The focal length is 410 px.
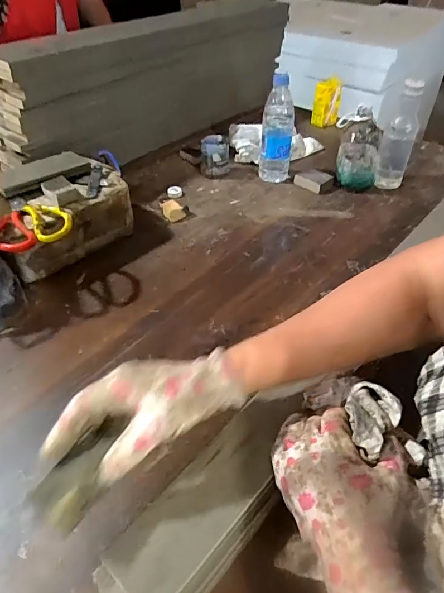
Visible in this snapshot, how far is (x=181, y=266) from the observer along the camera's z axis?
0.701m

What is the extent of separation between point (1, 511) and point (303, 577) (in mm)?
302

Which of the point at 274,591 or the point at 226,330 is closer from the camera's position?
the point at 274,591

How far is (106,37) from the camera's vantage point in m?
0.808

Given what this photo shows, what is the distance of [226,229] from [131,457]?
21.32 inches

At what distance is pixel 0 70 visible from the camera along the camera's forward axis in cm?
72.2

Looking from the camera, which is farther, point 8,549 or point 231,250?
point 231,250

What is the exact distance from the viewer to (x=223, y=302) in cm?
63.2

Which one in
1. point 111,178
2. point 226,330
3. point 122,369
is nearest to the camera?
point 122,369

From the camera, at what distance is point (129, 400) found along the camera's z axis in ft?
1.069

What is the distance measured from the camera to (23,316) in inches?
24.06

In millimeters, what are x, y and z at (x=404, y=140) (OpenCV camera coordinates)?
(366, -313, 833)

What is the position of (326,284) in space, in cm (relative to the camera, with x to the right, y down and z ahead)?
(16.7, -1.9, 66.4)

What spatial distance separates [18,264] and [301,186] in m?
0.561

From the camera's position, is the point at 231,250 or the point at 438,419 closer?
the point at 438,419

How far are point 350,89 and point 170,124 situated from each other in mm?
806

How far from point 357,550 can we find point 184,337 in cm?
35.0

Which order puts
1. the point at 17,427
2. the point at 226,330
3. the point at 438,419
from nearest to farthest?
the point at 438,419 < the point at 17,427 < the point at 226,330

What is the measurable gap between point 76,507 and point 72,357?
0.295 metres

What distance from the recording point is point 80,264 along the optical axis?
2.245 feet

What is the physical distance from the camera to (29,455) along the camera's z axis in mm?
464

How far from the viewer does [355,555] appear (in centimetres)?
28.7

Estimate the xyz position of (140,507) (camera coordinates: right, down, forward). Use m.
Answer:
(-0.084, 0.216, 0.424)
